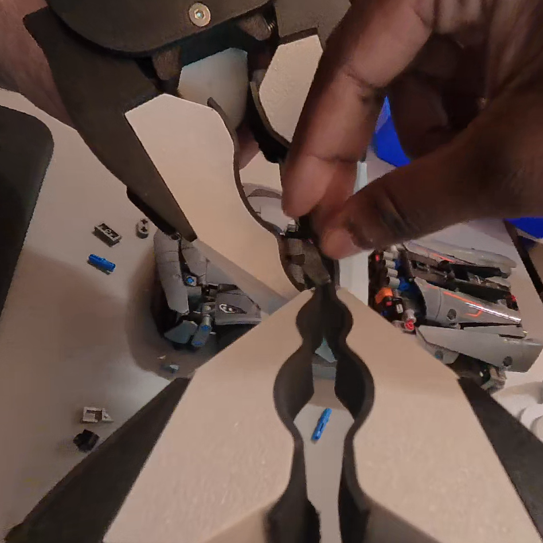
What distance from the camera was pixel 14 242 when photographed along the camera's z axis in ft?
0.941

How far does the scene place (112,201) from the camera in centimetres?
35.2

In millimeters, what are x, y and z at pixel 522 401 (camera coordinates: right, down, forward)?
(225, 117, 373)

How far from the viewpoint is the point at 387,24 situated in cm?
11.8

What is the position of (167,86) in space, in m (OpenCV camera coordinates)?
(-0.029, -0.053, 0.152)

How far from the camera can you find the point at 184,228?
151 mm

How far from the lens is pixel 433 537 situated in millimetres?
58

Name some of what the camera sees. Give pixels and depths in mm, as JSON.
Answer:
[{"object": "small peg", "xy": [321, 424], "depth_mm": 285}, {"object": "desk", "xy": [61, 320], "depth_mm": 278}]

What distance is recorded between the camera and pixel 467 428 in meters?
0.076

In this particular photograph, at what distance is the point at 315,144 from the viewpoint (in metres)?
0.138

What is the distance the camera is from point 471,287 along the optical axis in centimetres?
32.5
